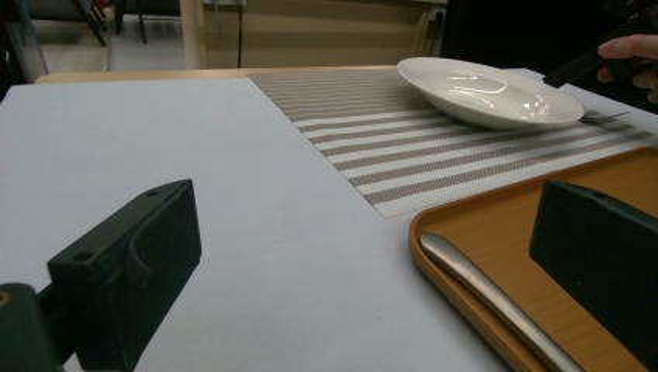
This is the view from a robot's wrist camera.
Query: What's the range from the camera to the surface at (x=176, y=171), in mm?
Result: 237 mm
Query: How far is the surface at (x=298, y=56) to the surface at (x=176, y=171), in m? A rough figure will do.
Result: 1.51 m
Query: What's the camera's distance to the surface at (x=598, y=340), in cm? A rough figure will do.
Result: 16 cm
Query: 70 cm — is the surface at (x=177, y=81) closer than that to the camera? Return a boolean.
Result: True
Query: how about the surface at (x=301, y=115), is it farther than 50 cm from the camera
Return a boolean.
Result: False
